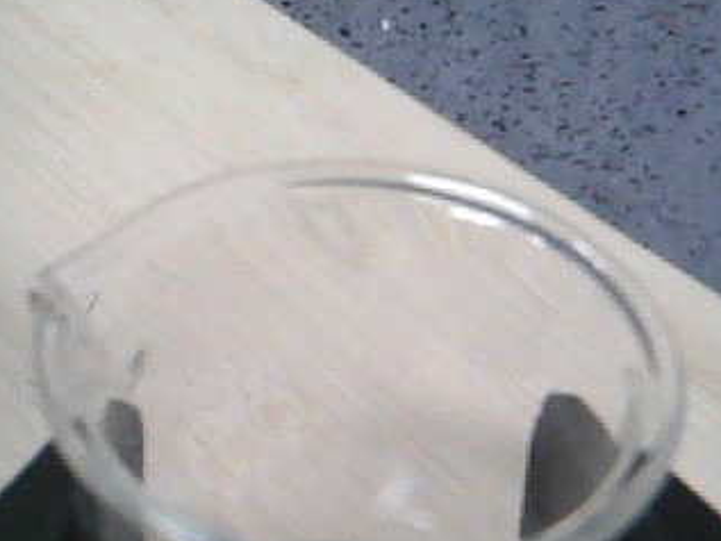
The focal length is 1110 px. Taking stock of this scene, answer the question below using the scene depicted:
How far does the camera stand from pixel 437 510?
143mm

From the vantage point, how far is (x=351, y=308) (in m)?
0.139

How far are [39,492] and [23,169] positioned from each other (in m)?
0.097

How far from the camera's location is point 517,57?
0.758 feet

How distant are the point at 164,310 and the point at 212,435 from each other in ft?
0.060

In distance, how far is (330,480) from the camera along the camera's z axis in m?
0.144

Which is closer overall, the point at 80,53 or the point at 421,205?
the point at 421,205

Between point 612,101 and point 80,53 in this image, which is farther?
point 612,101

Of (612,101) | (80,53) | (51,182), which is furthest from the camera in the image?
(612,101)

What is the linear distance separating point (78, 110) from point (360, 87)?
4.9 centimetres

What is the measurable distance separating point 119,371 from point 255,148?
74mm

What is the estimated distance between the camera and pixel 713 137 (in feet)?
0.717

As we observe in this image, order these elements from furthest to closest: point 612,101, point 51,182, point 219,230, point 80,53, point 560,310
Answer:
point 612,101
point 80,53
point 51,182
point 560,310
point 219,230

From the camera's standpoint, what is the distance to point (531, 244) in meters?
0.176

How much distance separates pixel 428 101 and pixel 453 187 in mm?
41

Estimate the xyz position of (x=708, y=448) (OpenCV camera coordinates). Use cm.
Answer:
(4.7, 2.4, 15.3)

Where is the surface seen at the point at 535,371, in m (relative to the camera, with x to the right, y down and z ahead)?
(0.022, 0.013, 0.143)

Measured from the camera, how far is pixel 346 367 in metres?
0.141

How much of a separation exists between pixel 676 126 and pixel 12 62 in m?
0.127

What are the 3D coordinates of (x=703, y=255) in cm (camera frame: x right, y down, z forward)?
(6.1, -0.3, 19.9)

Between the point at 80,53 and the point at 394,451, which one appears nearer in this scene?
the point at 394,451

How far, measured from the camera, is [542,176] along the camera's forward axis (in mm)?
210

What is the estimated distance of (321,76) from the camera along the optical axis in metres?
0.197
